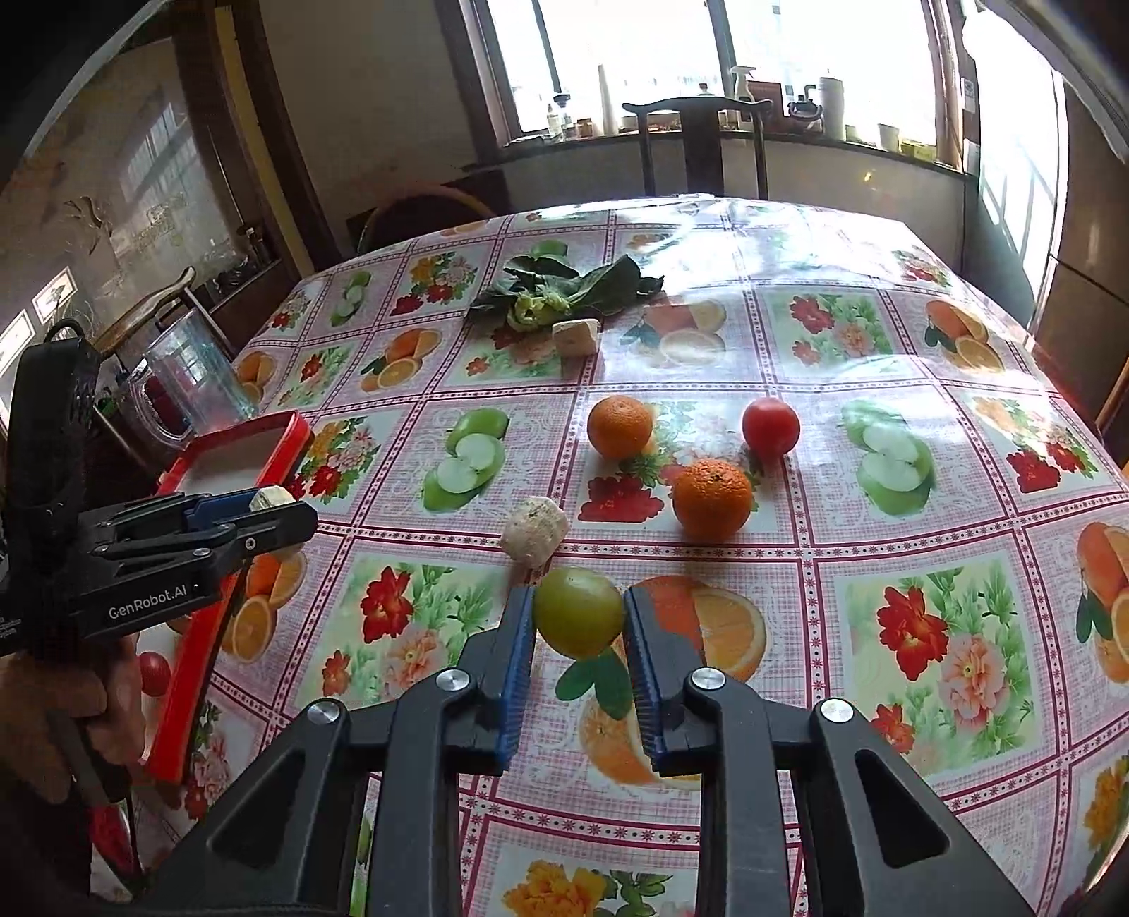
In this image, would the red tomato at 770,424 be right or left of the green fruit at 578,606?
Right.
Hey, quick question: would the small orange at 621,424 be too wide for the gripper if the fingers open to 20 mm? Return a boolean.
True
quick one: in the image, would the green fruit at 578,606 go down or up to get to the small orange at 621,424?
Up.
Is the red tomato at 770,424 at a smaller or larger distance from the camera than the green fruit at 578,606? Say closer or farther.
Farther.
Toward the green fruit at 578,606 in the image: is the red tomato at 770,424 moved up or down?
Down.
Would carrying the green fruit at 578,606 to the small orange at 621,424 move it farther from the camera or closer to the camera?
Farther.
